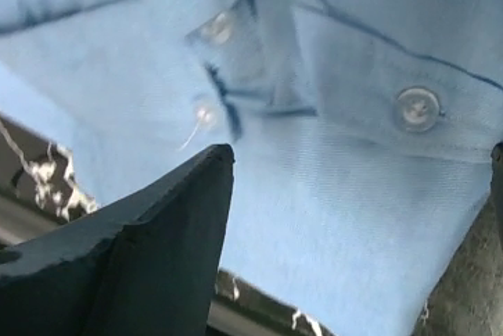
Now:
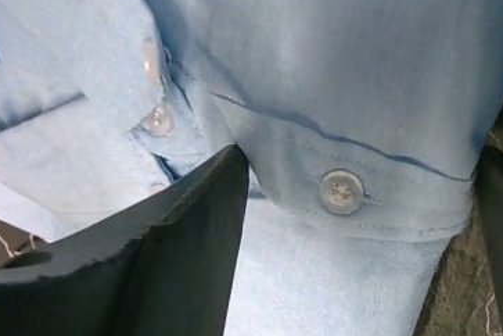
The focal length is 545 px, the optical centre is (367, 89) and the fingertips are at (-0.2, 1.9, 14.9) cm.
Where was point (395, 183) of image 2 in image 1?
[474, 105]
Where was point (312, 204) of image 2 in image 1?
[381, 120]
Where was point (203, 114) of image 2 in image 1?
[269, 25]
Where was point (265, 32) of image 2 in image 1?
out of view
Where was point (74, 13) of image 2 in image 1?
out of view
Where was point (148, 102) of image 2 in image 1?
[215, 5]
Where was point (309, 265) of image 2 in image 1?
[361, 187]
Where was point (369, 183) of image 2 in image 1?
[446, 103]
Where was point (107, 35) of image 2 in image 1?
out of view
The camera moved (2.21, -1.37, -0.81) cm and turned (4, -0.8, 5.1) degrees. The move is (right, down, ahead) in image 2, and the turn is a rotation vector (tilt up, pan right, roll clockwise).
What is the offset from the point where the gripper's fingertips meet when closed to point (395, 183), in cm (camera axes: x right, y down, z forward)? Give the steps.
Same point in image 1: (474, 105)
Lens distortion: small
Without the rotation = (474, 105) rotated by (-4, 0.8, -5.1) degrees = (485, 133)
Disparity in x = 485 − 395 = 90 px
Pixels from centre = 485 − 367 = 118 px
Depth = (focal length × move right − pixels from centre × move ahead) / disparity = (545 × 2.21 − 118 × (-0.81)) / 90 = (1204.45 − (-95.58)) / 90 = 1300.03 / 90 = 14.4 cm
Right of the camera = (x − centre x) × depth / focal length = (395 − 367) × 14.4 / 545 = 0.7 cm
Down from the camera = (y − centre y) × depth / focal length = (183 − 89) × 14.4 / 545 = 2.5 cm
Offset = (right, down, depth) − fingertips = (0.7, 2.5, 14.4) − (-0.2, 1.9, 14.9) = (0.9, 0.6, -0.5) cm
Would closing now pinch that exact spot? yes
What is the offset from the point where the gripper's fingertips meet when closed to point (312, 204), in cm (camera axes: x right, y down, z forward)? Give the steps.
Same point in image 1: (381, 120)
Lens distortion: small
Without the rotation = (381, 120) rotated by (-4, 0.8, -5.1) degrees = (393, 157)
Disparity in x = 393 − 312 = 81 px
Pixels from centre = 393 − 367 = 26 px
Depth = (focal length × move right − pixels from centre × move ahead) / disparity = (545 × 2.21 − 26 × (-0.81)) / 81 = (1204.45 − (-21.06)) / 81 = 1225.51 / 81 = 15.1 cm
Right of the camera = (x − centre x) × depth / focal length = (312 − 367) × 15.1 / 545 = -1.5 cm
Down from the camera = (y − centre y) × depth / focal length = (204 − 89) × 15.1 / 545 = 3.2 cm
Offset = (right, down, depth) − fingertips = (-1.5, 3.2, 15.1) − (-0.2, 1.9, 14.9) = (-1.3, 1.3, 0.2) cm
Would closing now pinch that exact spot? yes
